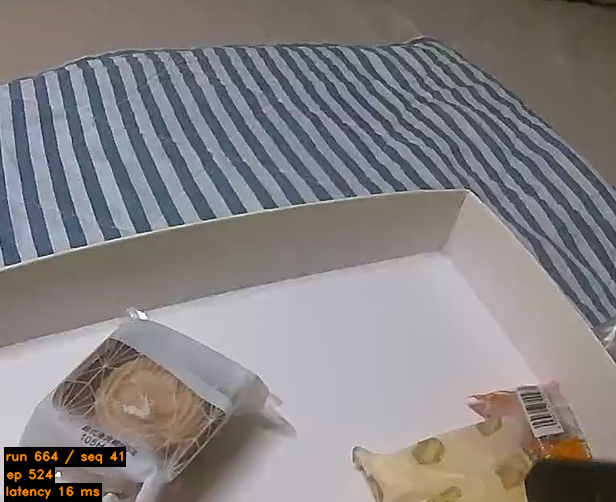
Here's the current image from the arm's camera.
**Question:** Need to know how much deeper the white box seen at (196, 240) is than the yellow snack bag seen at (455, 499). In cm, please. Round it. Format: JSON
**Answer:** {"value_cm": 8}

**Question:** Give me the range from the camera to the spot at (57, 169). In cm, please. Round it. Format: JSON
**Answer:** {"value_cm": 40}

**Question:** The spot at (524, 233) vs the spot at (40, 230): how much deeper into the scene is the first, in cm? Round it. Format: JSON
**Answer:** {"value_cm": 10}

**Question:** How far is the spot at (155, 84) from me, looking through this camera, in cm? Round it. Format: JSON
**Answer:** {"value_cm": 50}

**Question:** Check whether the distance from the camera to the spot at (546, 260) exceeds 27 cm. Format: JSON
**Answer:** {"value": true}

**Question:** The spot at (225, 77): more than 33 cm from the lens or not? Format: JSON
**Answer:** {"value": true}

